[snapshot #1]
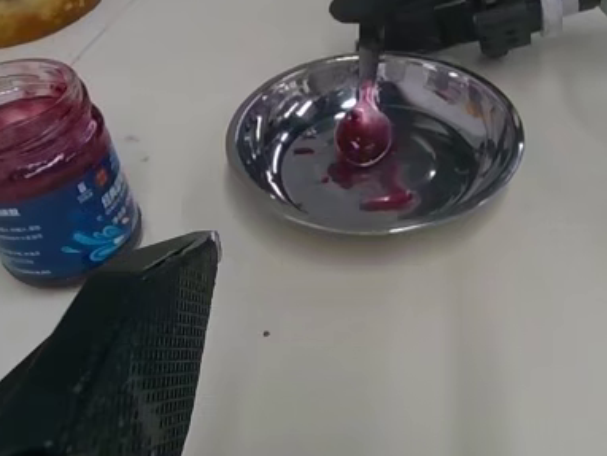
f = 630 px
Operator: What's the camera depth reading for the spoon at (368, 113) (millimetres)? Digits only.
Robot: 312
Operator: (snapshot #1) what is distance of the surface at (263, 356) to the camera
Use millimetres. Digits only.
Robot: 243
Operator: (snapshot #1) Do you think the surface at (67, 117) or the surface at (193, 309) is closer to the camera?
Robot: surface at (193, 309)
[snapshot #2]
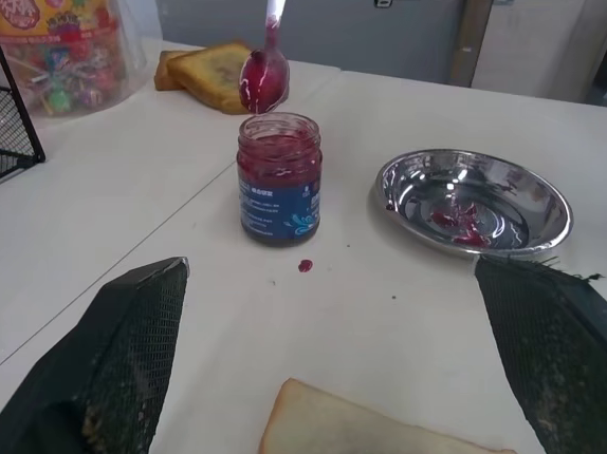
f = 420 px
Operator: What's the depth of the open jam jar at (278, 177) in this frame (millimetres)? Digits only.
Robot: 264
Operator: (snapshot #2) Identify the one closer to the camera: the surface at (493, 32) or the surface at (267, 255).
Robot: surface at (267, 255)
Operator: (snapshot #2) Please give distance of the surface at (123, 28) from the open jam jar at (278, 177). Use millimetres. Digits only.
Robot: 379
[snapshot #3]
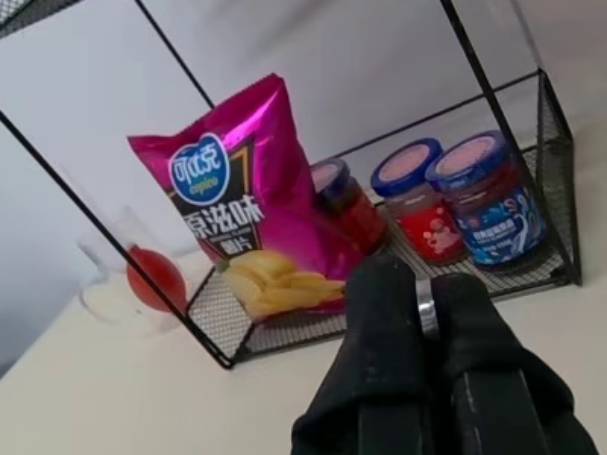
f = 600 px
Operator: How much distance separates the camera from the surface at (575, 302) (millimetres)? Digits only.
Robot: 345
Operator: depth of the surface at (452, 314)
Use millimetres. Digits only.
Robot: 81
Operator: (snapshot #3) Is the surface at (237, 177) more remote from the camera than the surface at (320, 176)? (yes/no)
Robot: No.
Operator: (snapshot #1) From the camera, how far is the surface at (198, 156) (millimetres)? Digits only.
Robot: 336
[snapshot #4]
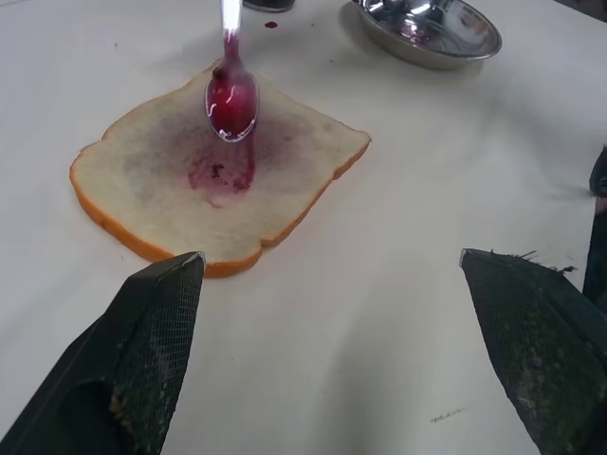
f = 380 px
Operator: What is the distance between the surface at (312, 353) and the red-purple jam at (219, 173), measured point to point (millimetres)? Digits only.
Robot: 93
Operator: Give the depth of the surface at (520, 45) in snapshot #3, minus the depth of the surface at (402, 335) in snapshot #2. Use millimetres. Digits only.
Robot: 271
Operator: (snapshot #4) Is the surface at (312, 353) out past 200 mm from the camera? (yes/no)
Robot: No.
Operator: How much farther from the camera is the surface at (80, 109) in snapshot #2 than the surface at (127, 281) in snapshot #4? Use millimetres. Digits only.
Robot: 409
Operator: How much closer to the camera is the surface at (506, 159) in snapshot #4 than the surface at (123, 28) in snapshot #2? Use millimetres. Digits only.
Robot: 244
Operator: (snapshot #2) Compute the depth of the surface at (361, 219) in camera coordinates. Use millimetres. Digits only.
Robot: 329
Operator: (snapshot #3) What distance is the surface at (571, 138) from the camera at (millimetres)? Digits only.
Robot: 488
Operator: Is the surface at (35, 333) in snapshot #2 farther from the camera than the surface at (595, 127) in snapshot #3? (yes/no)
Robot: No.
